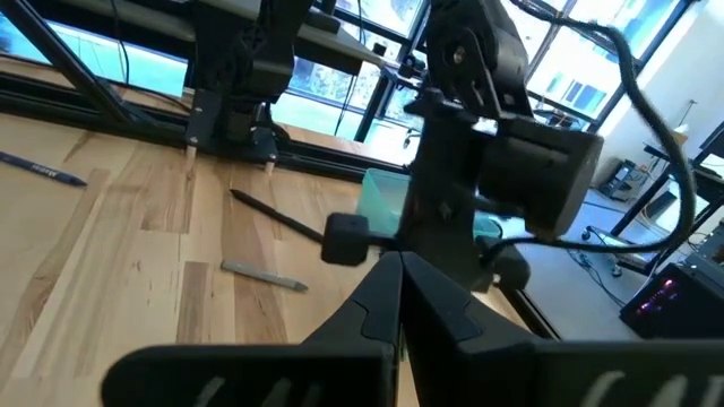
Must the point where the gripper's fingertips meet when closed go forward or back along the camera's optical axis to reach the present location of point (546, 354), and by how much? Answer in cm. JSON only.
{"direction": "back", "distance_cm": 7.4}

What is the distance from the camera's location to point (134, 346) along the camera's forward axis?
26.0 centimetres

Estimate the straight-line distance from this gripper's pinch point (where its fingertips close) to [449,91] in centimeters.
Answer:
22.5

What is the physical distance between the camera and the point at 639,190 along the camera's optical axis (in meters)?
4.952

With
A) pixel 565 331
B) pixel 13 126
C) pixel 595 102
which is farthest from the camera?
pixel 595 102

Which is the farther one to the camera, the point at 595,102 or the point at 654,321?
the point at 595,102

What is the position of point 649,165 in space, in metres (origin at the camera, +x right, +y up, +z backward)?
(3.881, 0.524, -5.006)

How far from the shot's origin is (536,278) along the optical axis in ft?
8.015

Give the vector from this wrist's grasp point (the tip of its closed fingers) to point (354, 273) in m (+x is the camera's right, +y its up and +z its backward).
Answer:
(-0.027, -0.062, -0.316)

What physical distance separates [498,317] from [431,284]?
1.8cm

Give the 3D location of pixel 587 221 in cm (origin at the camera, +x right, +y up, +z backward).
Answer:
(228.1, -18.2, -379.2)

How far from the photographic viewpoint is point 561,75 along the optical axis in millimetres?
4320

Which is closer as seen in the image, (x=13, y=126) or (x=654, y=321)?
(x=13, y=126)

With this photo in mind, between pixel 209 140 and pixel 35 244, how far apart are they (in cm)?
24.1

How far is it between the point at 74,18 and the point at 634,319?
10.006 feet

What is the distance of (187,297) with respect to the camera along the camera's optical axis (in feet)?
1.019

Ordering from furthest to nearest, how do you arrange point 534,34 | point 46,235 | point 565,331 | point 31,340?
point 534,34
point 565,331
point 46,235
point 31,340

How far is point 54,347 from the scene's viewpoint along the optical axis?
240mm

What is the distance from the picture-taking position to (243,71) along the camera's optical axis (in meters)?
0.454

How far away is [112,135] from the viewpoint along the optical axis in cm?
46.0

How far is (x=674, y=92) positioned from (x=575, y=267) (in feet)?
11.137

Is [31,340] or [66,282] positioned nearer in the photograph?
[31,340]

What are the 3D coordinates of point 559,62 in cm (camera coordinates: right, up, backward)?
(221.2, 163.6, -421.9)

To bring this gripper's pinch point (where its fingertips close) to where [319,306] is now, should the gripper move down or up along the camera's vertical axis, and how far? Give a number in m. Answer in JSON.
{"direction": "down", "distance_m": 0.083}

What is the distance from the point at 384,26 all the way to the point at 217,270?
11.421 ft

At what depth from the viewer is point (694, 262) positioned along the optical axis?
2261mm

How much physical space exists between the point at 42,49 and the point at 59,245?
0.244 m
